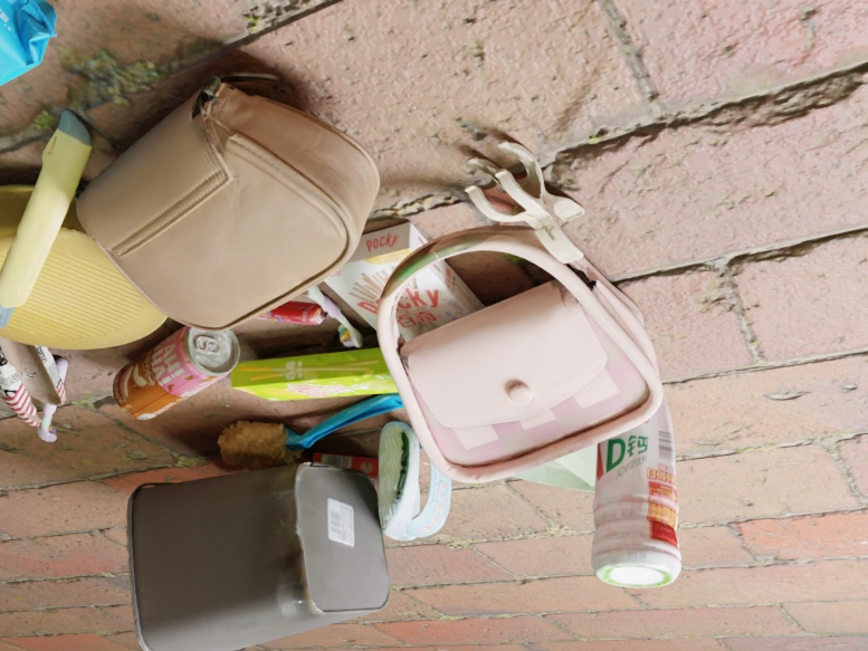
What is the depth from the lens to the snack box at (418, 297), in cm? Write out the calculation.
Edges: (364, 234), (442, 326)
Real size across the line of sight ≈ 9.7 cm
Apparent size = √((442 - 364)² + (326 - 234)²) = 121 px
Focal length ≈ 1030 px
Depth = focal length × real size / apparent size = 1030 × 9.7 / 121 = 82.6 cm
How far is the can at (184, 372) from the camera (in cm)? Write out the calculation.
Edges: (115, 401), (235, 335)
Real size across the line of sight ≈ 12.8 cm
Apparent size = √((235 - 115)² + (401 - 335)²) = 137 px
Depth = focal length × real size / apparent size = 1030 × 12.8 / 137 = 96.2 cm
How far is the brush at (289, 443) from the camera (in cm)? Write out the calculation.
Edges: (217, 441), (402, 407)
Real size across the line of sight ≈ 19.5 cm
Apparent size = √((402 - 217)² + (441 - 407)²) = 188 px
Depth = focal length × real size / apparent size = 1030 × 19.5 / 188 = 106.8 cm
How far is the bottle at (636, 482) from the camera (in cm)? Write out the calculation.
Edges: (663, 401), (674, 581)
Real size across the line of sight ≈ 14.7 cm
Apparent size = √((674 - 663)² + (581 - 401)²) = 180 px
Depth = focal length × real size / apparent size = 1030 × 14.7 / 180 = 84.1 cm
